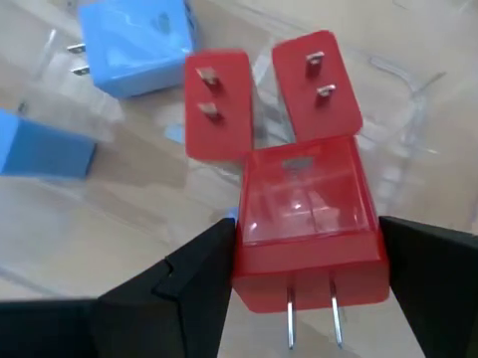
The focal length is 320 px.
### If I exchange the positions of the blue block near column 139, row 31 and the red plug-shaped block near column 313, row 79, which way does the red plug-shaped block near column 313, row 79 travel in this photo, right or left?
left

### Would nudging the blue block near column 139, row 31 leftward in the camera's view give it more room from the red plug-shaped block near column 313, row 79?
yes

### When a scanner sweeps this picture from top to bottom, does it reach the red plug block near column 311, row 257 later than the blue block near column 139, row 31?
yes

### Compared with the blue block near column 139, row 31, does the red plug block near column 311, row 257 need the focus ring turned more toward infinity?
no

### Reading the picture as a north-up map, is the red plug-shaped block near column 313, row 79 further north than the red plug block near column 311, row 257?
yes

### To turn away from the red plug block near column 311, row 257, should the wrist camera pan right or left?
left

